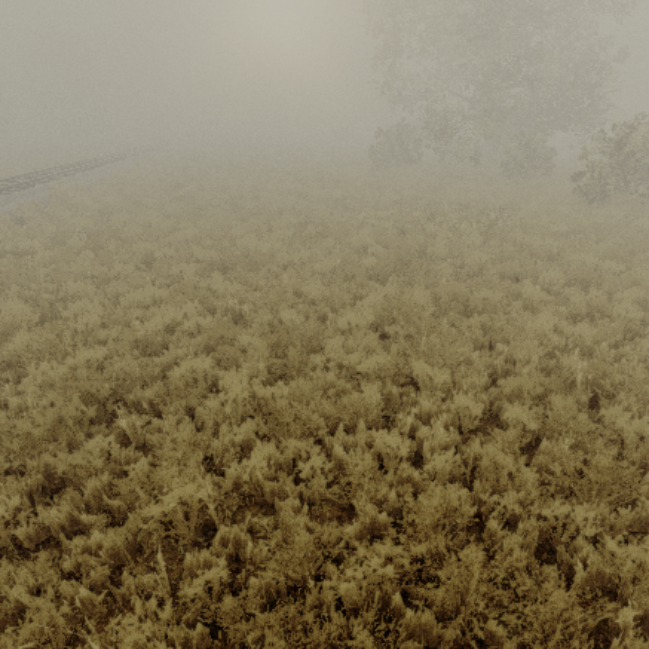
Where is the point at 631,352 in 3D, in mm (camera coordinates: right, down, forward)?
(4775, 453, 7155)

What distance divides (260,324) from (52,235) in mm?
9928

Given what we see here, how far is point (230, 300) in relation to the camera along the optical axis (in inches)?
366

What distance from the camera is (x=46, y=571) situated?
3840 millimetres

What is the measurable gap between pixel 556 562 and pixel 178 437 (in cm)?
387

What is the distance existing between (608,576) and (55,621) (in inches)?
168

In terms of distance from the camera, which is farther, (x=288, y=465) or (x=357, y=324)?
(x=357, y=324)

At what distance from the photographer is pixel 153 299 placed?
31.7 ft

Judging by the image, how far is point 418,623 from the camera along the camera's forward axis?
10.7 feet

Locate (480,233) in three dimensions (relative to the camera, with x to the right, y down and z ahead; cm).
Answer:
(462, -261, 1419)

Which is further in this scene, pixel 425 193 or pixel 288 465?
pixel 425 193

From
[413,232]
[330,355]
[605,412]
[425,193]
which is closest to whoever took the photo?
[605,412]

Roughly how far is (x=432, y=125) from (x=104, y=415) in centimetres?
2703

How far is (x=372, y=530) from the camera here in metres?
4.31

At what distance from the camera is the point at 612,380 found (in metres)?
6.05

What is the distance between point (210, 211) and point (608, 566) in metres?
17.3

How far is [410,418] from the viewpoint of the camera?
216 inches

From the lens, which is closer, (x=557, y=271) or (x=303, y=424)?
(x=303, y=424)

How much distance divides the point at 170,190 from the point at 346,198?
8.59 meters

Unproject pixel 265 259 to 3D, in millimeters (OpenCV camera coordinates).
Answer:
(-1366, -1468, 11411)

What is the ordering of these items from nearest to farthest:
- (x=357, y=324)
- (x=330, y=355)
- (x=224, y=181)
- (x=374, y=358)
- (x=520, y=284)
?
(x=374, y=358), (x=330, y=355), (x=357, y=324), (x=520, y=284), (x=224, y=181)
